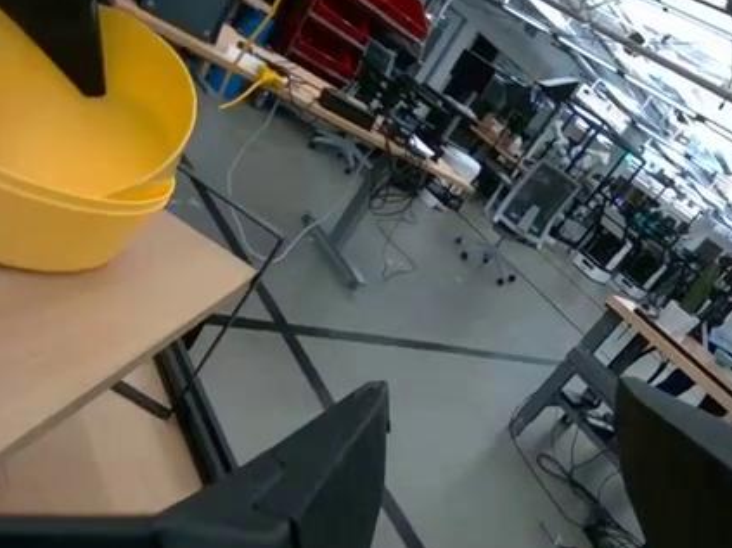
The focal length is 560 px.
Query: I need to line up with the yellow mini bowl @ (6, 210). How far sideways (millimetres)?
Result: left: 196 mm
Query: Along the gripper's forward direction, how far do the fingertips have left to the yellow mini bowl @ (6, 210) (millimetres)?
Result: 139 mm
